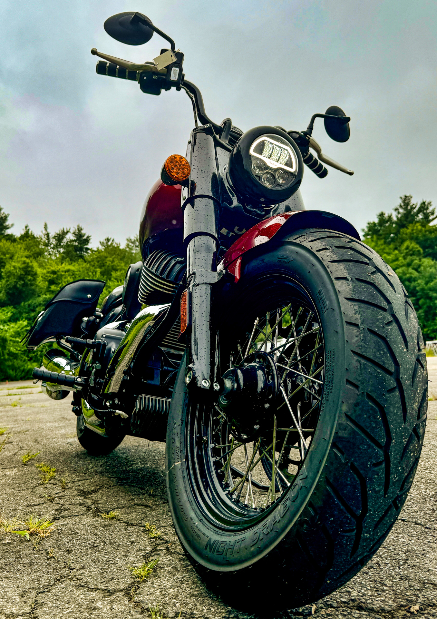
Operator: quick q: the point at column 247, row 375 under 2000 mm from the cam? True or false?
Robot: True.
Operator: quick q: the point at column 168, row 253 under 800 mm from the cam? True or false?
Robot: False.
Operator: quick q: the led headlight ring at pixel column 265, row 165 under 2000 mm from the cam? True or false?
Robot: True.
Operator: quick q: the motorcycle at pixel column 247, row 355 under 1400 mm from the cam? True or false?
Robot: True.
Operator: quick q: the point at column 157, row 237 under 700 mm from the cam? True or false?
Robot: False.
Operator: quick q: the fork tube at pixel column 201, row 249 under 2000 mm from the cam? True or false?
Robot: True.
